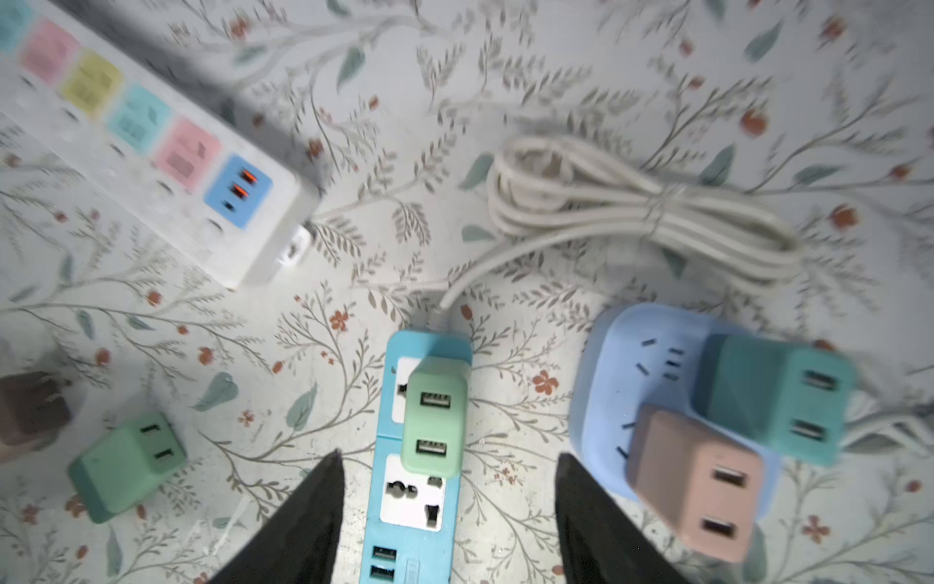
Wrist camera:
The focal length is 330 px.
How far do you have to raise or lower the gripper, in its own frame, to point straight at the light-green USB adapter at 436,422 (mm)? The gripper should go 21 millimetres down.
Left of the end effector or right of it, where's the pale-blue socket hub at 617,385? It's right for the pale-blue socket hub at 617,385.
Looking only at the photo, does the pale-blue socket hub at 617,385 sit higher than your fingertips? Yes.
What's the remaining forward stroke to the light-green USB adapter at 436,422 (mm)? About 35 millimetres along the axis.
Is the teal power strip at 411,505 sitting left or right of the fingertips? Going by the photo, left.
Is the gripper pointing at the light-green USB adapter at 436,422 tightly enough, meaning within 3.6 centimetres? Yes.
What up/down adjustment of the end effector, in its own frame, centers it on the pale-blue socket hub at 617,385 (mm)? The gripper should go 35 millimetres down.
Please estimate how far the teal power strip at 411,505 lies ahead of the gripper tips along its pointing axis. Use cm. Roughly 4.7 centimetres.
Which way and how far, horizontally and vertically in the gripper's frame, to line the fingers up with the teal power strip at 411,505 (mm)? The gripper should go 19 millimetres left and 92 millimetres down.
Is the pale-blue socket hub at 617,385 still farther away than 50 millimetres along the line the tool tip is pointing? Yes.
